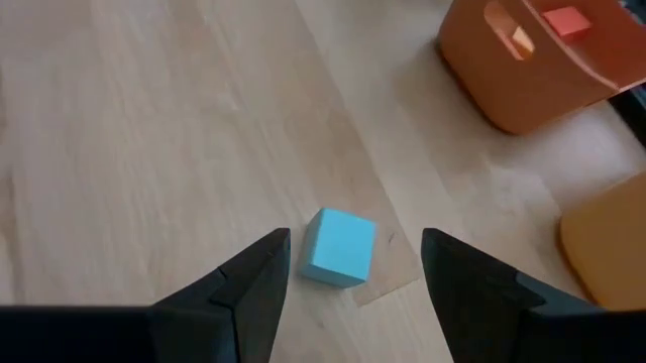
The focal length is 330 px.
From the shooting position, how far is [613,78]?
323mm

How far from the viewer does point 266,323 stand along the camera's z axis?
8.1 centimetres

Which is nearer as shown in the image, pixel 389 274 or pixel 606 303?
pixel 389 274

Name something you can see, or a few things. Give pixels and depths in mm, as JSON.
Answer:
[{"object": "light-blue cube", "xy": [339, 247], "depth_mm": 156}]

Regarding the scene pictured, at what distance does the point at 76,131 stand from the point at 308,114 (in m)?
0.13

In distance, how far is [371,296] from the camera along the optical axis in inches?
7.13

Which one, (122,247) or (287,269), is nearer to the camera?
(287,269)

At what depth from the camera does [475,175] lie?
0.788 feet

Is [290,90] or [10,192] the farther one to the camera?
[290,90]

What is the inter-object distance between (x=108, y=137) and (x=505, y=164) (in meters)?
0.27

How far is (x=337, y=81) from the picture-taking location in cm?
23.8

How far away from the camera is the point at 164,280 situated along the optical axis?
15.5cm

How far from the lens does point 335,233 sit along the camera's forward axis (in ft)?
0.52

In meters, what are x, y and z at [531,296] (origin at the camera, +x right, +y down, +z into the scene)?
(0.039, 0.021, 0.062)

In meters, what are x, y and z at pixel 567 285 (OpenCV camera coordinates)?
(0.168, 0.071, 0.224)

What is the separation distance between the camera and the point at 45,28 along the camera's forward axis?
0.19m

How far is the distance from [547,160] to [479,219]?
101 mm

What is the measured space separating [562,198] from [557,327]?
10.17 inches
